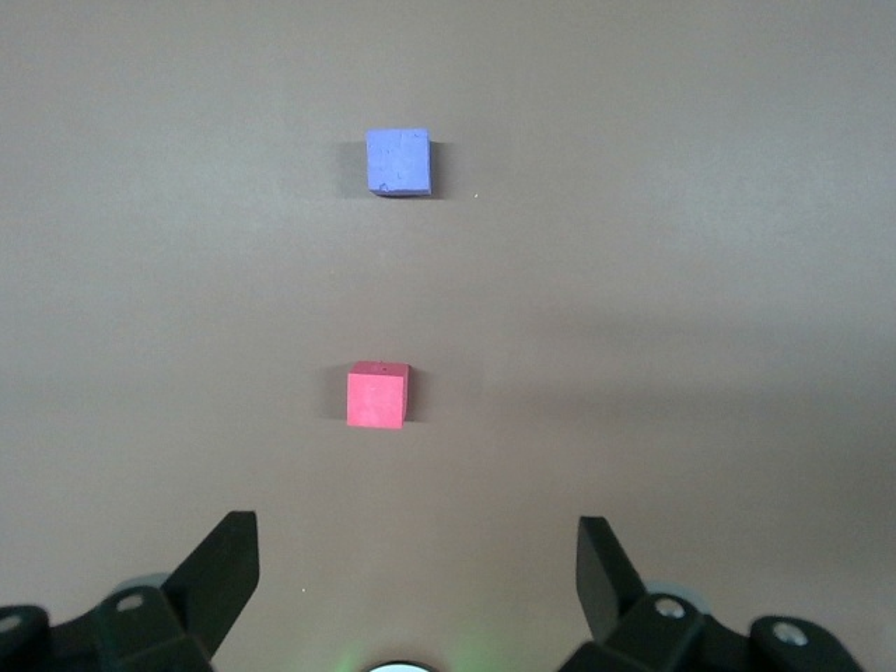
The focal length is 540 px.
Question: How much approach distance remains between the fingertips and the pinkish-red cube (centimetres)? Round it.
Answer: 42

Question: Relative to the hand, does the pinkish-red cube fall on the left or right?
Answer: left

